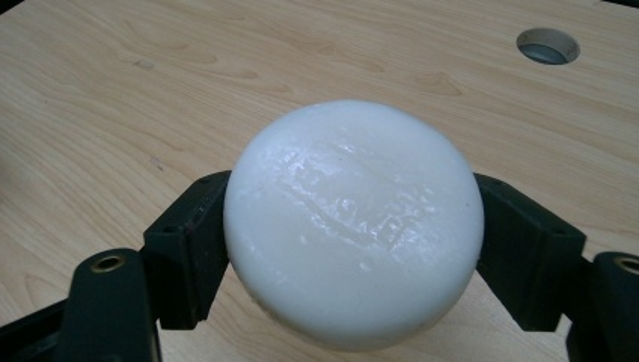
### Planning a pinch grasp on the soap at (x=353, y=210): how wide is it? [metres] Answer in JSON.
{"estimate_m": 0.061}

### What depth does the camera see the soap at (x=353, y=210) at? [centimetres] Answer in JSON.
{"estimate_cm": 7.4}

